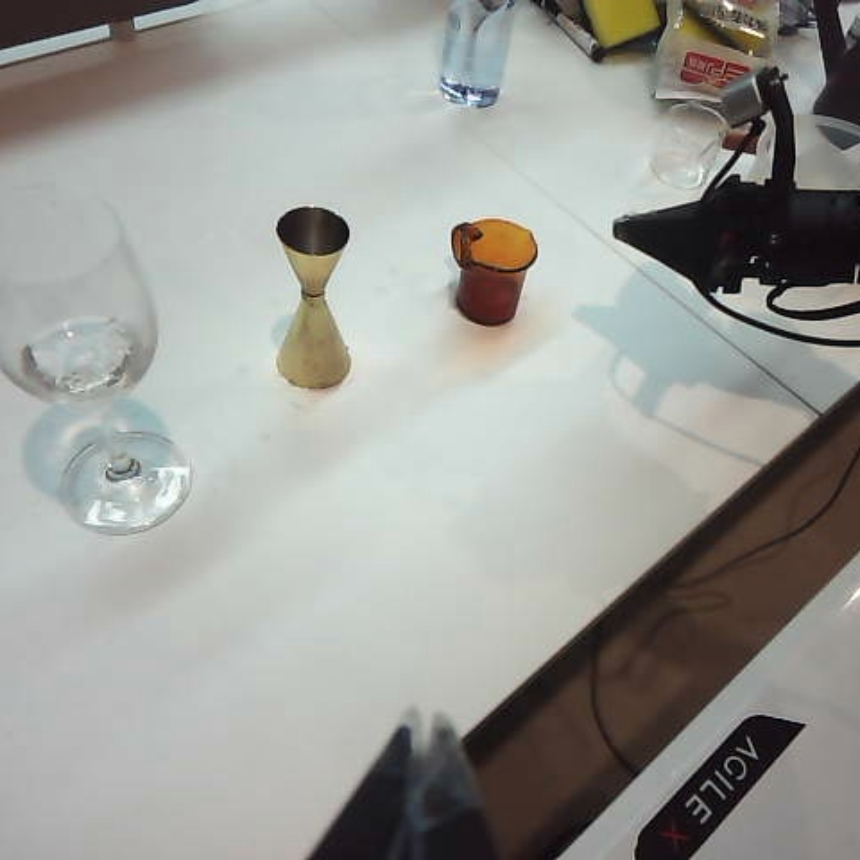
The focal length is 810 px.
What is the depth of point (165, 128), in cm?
72.1
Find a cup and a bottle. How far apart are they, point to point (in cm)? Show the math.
Cup: pixel (495, 249), depth ≈ 63.4 cm
Bottle: pixel (479, 85), depth ≈ 79.9 cm
Offset across the image ≈ 19.9 cm
Depth offset = 79.9 − 63.4 = 16.5 cm
Distance = √(offset across the image² + depth offset²) = √(19.9² + 16.5²) = 25.9 cm
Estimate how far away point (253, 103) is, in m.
0.76
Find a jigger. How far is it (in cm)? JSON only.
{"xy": [312, 233], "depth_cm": 50.5}
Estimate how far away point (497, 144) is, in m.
0.79
